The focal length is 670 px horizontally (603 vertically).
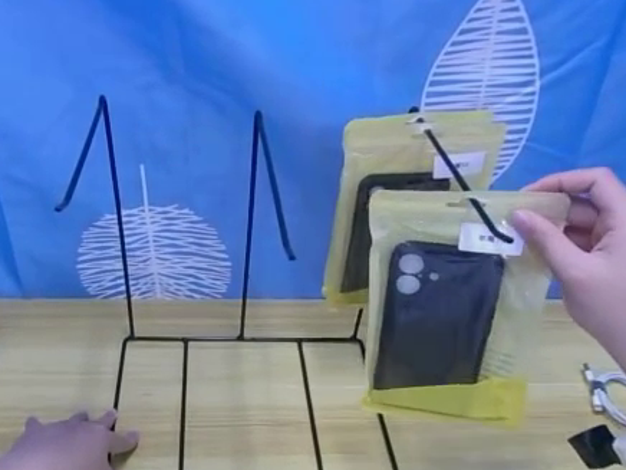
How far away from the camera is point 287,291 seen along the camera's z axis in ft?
2.601

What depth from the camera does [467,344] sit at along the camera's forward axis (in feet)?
1.590

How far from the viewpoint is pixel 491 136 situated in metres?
0.554

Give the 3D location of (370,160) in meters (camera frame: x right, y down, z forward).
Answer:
(0.044, -0.063, 0.550)

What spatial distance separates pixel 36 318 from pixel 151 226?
0.174 meters

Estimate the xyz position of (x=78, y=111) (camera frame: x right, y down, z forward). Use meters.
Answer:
(-0.215, -0.125, 0.611)

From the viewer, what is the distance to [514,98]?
2.220 feet

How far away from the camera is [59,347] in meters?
0.668

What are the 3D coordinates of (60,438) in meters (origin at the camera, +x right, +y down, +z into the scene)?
(-0.180, 0.161, 0.445)

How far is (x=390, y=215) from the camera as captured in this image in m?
0.464

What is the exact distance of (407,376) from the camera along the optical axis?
0.506m

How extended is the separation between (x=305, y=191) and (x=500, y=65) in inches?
8.50

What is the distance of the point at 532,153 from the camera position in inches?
28.13

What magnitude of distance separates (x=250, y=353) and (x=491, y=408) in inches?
10.81

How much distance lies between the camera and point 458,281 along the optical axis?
467 millimetres
